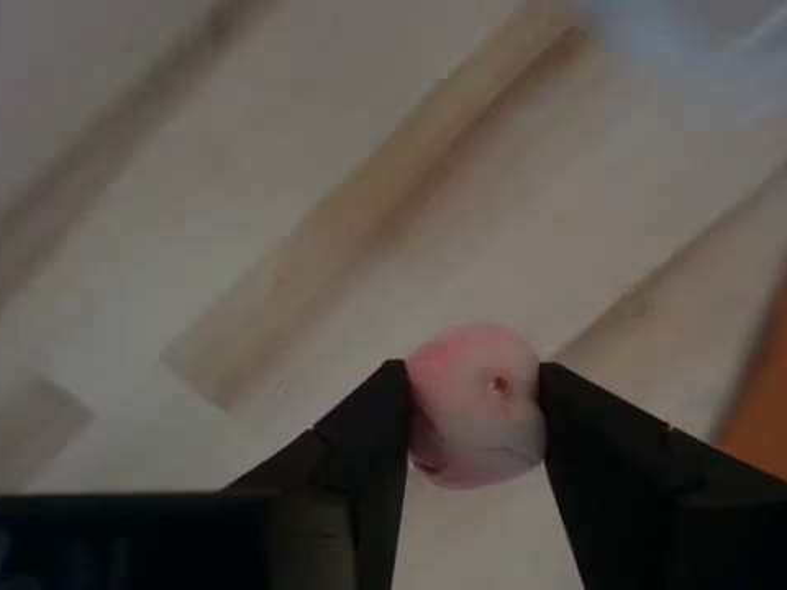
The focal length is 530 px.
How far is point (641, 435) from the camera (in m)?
0.072
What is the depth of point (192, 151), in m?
0.137
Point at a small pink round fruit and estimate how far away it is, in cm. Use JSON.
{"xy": [477, 428], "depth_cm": 9.1}
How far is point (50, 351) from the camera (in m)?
0.154
